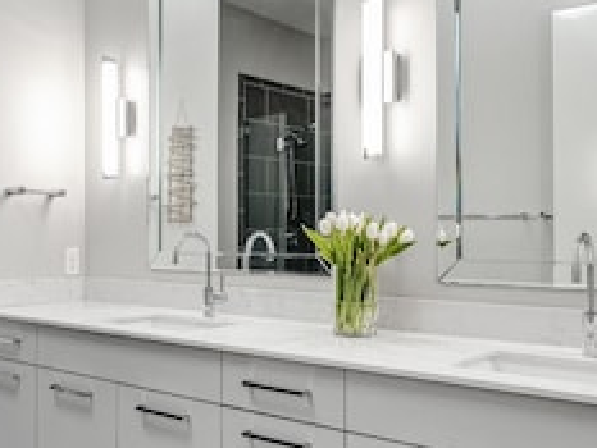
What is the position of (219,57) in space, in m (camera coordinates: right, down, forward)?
(-0.32, -0.64, 2.85)

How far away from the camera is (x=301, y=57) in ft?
8.58

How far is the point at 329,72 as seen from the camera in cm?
254

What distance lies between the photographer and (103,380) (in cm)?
230

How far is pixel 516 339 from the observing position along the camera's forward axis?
210 cm

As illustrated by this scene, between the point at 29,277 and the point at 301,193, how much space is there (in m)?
1.24

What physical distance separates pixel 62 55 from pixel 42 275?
96 cm

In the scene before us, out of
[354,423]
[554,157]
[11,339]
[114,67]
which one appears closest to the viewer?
[354,423]

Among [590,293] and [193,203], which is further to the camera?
[193,203]

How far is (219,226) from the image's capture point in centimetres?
285

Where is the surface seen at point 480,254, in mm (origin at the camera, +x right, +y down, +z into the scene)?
(525, 92, 2198)

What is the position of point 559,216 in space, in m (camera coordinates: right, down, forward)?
(0.71, -0.02, 2.09)

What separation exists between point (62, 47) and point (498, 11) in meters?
1.89

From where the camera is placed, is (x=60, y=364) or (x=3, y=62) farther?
(x=3, y=62)

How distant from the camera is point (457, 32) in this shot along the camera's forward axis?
2.25m

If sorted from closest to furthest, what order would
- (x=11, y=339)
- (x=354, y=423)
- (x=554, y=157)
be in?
(x=354, y=423) < (x=554, y=157) < (x=11, y=339)

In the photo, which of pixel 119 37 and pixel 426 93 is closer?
pixel 426 93

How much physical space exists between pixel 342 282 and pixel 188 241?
0.90 metres

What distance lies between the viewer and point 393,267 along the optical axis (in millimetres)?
2363

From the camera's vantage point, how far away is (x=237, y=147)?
2798 millimetres

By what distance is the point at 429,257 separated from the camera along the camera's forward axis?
230 cm

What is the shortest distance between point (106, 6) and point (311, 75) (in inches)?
45.7

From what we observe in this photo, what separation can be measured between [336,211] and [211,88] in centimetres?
77
